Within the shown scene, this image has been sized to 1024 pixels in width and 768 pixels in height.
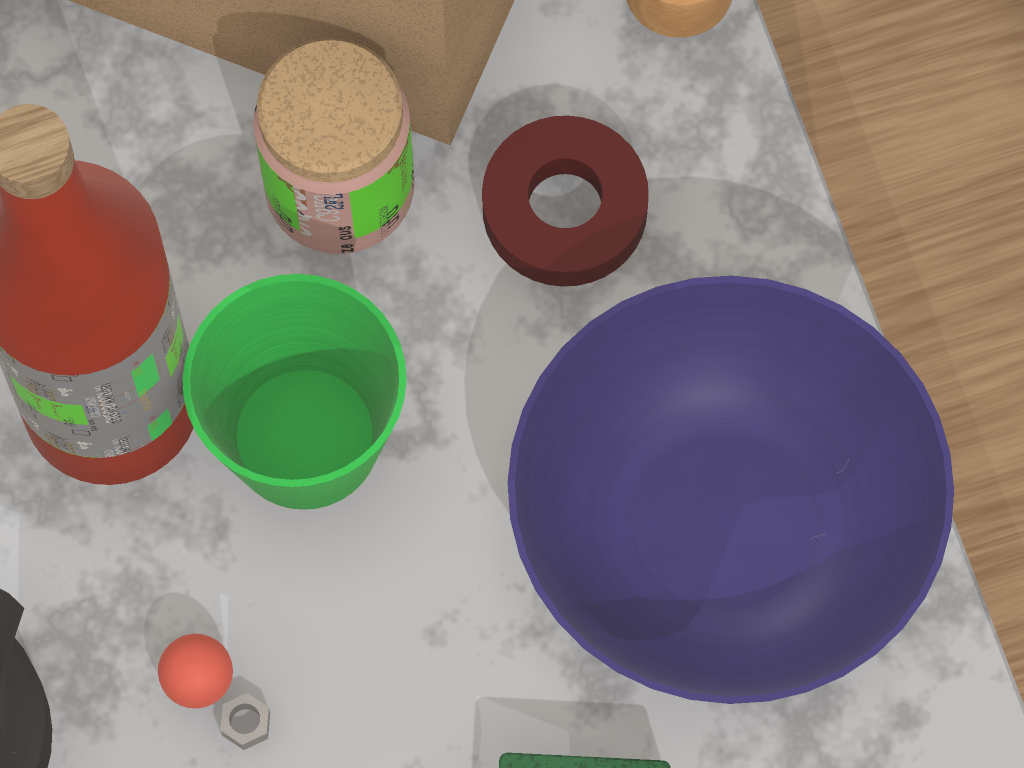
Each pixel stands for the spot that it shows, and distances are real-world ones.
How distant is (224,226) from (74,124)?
0.082 m

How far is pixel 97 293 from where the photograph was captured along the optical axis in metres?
1.526

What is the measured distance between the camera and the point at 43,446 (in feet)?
5.568

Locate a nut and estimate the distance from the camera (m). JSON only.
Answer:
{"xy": [237, 707], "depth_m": 1.681}

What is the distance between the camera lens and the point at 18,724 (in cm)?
165.1

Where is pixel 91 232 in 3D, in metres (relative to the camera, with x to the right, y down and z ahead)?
(-0.156, -0.056, 1.507)

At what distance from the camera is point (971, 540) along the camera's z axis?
255.5 centimetres

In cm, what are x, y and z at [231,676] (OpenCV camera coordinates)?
(-11.6, 12.1, 167.4)

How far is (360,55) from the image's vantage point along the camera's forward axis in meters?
1.672

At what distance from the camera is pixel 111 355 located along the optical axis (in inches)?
61.64

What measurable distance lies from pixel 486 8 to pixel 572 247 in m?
0.108

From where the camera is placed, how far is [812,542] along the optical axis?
1.705 metres

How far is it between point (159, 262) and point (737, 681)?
0.302 metres

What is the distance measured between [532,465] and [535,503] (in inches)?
0.62

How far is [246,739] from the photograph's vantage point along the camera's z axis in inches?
65.89
